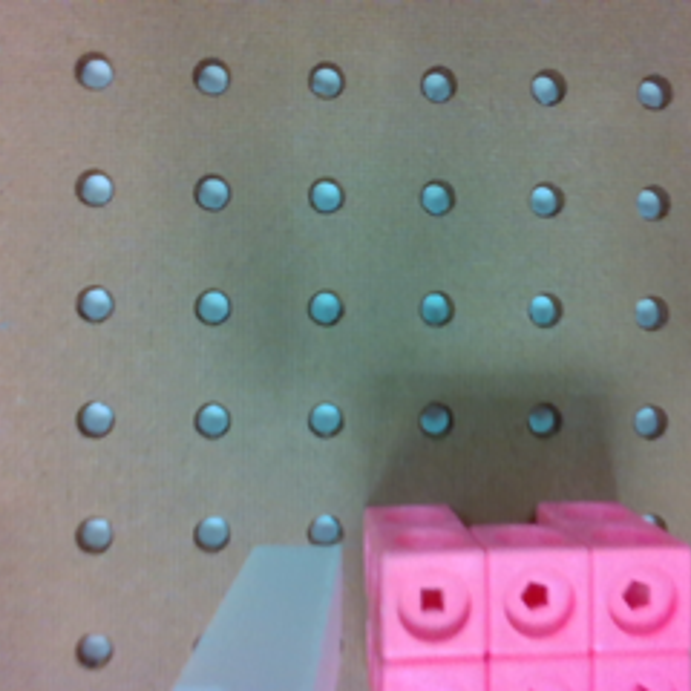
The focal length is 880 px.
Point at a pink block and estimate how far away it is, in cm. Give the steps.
Location: (536, 568)
Edges: (531, 525), (531, 655)
Apparent size = 655 - 525 = 130 px
Real size ~ 2.6 cm
Distance = focal length * real size / apparent size = 880 * 2.6 / 130 = 17.6 cm
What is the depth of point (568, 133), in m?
0.205
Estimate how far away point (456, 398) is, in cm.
20.3
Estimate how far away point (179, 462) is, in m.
0.198
